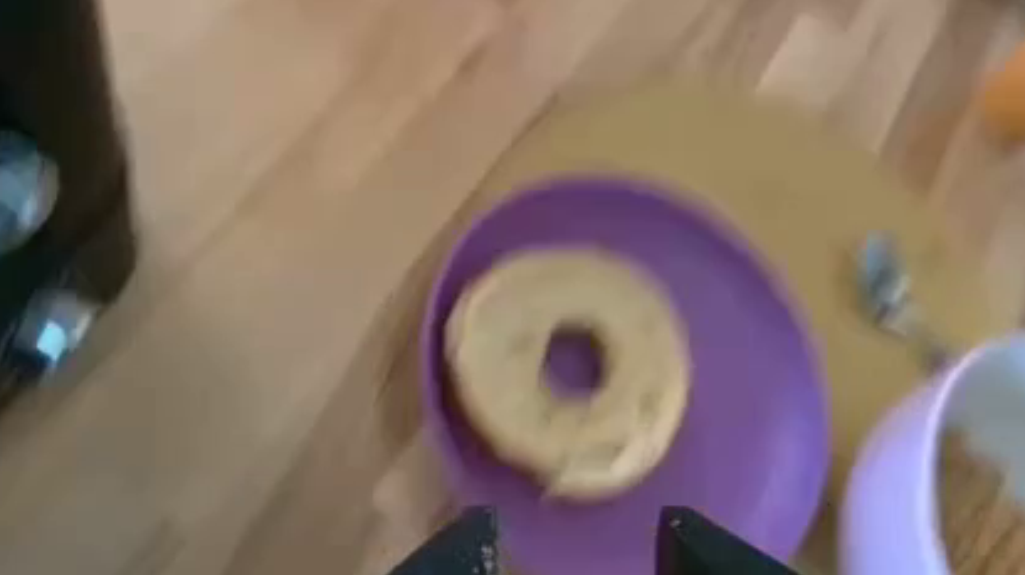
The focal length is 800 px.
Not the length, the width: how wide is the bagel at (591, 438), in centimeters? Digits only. 10.6
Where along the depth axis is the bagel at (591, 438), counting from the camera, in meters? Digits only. 0.325
